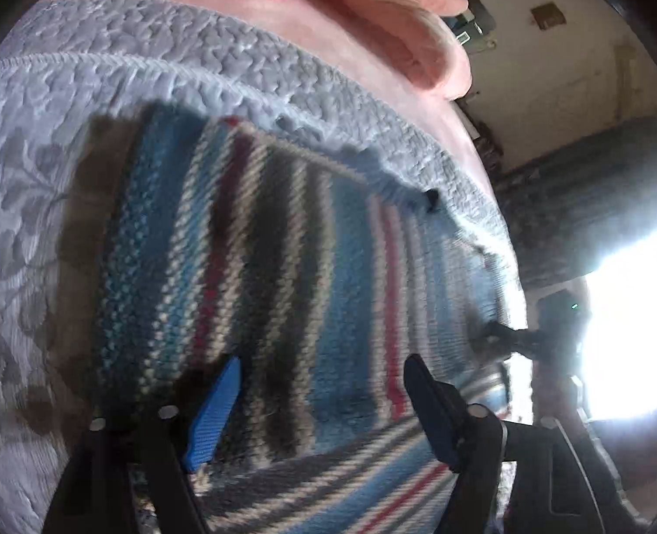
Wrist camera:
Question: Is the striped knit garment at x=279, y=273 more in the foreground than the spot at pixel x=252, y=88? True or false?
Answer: true

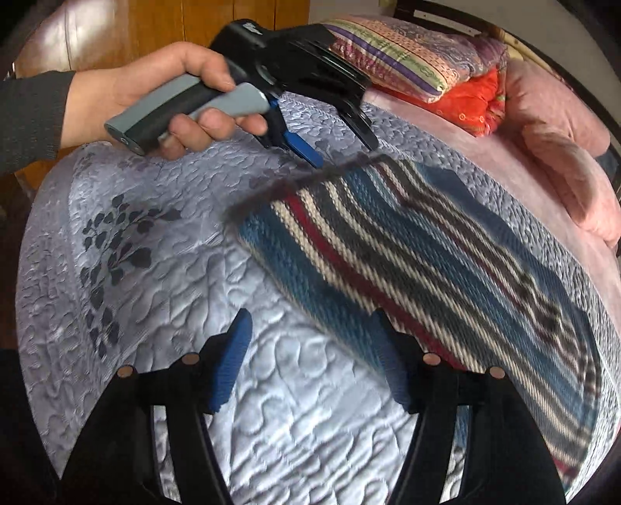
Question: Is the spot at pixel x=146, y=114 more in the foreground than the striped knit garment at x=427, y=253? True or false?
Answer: true

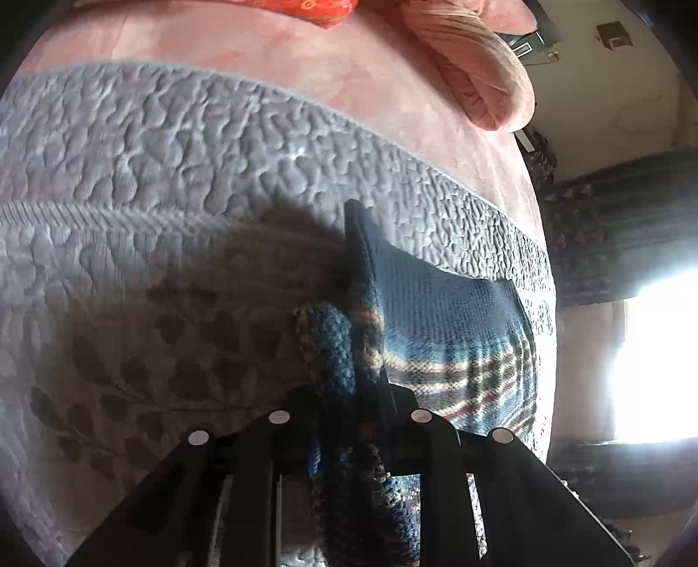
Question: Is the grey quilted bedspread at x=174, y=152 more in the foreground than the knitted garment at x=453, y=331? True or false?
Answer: true

